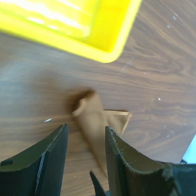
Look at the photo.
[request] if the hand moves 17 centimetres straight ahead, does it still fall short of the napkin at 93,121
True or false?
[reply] False
